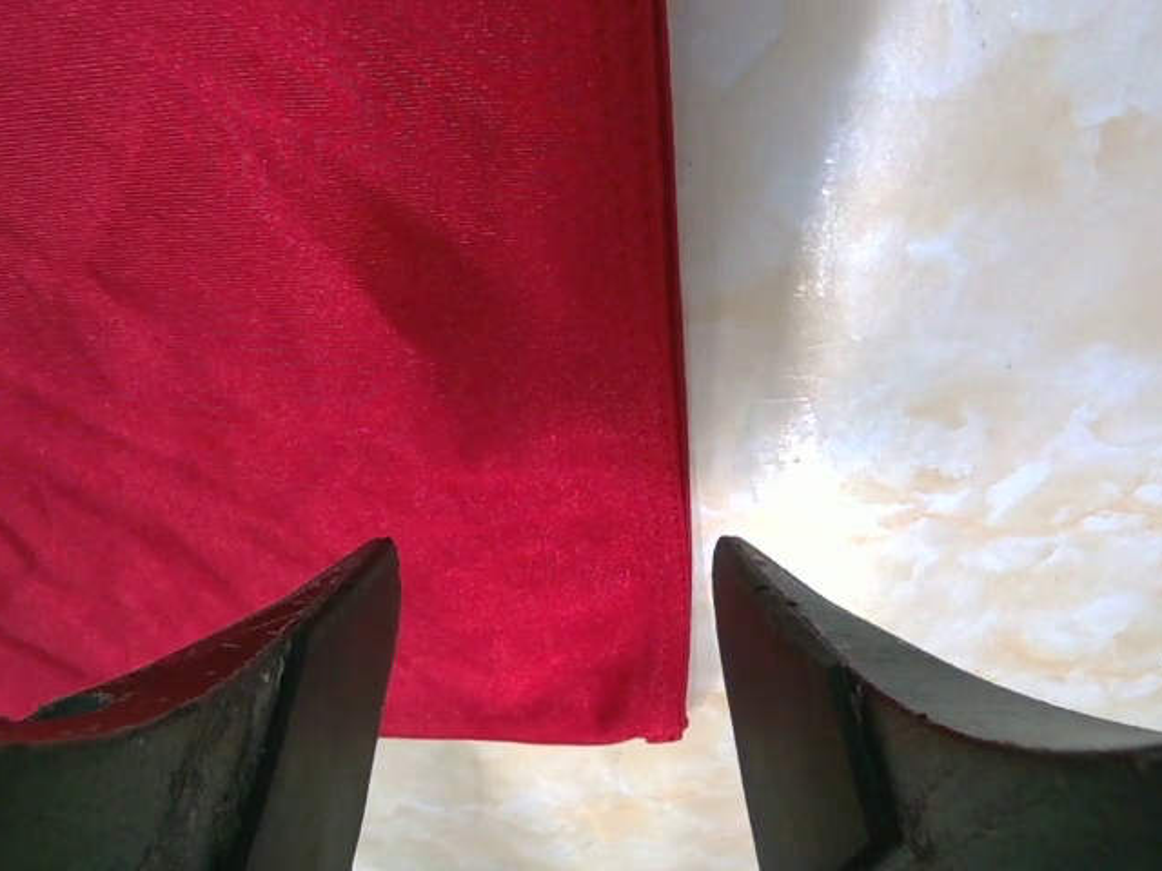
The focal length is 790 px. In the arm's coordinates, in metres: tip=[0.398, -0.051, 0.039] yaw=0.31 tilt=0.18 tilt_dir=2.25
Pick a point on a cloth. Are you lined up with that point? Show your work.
Cloth: pixel (240, 262)
Going straight down, the gripper lands at: (563, 478)
Offset right in the picture ≈ -0.056 m
Offset up in the picture ≈ 0.048 m
Picture right, in the arm's axes = (cos(yaw), sin(yaw)) = (cos(0.31), sin(0.31)) = (0.952, 0.305)
Picture up, in the arm's axes = (-sin(yaw), cos(yaw)) = (-0.305, 0.952)
Move = offset right × picture right + offset up × picture up = -0.056 × (0.952, 0.305) + 0.048 × (-0.305, 0.952) = (-0.068, 0.029) m
Target = tip + move = (0.398, -0.051) + (-0.068, 0.029) = (0.330, -0.022) m
Length of the move = √((-0.068)² + 0.029²) = 0.074 m
Lined up (within 0.02 m)? 0.074 ≥ 0.02, so no
